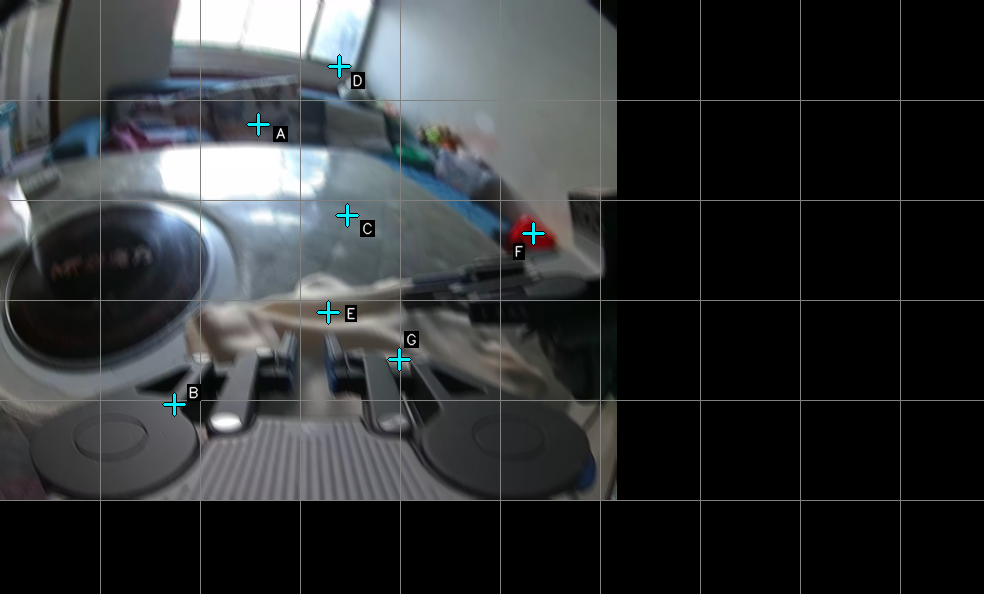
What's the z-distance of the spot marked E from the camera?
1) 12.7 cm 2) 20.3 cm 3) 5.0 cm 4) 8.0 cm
2
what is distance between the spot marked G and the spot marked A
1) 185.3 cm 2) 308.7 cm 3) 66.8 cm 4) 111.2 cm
1
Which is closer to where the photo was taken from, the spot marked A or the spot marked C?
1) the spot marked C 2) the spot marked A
1
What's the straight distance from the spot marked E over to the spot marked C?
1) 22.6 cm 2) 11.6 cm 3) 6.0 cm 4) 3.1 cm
1
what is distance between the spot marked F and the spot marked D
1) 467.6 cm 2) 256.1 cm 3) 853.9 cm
2
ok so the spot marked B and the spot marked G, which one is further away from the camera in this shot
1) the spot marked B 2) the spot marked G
2
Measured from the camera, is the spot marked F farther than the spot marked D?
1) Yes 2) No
2
